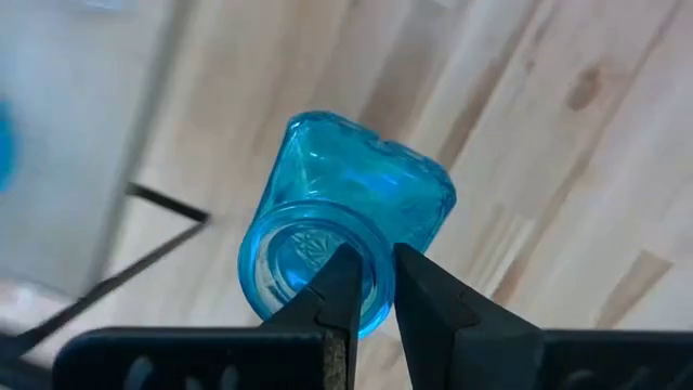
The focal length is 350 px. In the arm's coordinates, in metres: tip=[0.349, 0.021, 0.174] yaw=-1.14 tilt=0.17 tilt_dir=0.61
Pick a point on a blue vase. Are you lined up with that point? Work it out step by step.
Blue vase: at (357, 193)
Going straight down, the gripper lands at: (381, 259)
Error right in the picture ≈ -0.008 m
Error up in the picture ≈ 0.019 m
Picture right, in the arm's axes = (cos(yaw), sin(yaw)) = (cos(-1.14), sin(-1.14)) = (0.418, -0.909)
Picture up, in the arm's axes = (-sin(yaw), cos(yaw)) = (0.909, 0.418)
Move = error right × picture right + error up × picture up = -0.008 × (0.418, -0.909) + 0.019 × (0.909, 0.418) = (0.014, 0.015) m
Target = tip + move = (0.349, 0.021) + (0.014, 0.015) = (0.363, 0.036) m
Distance to move = √(0.014² + 0.015²) = 0.021 m
Lined up (within 0.02 m)? 0.021 ≥ 0.02, so no
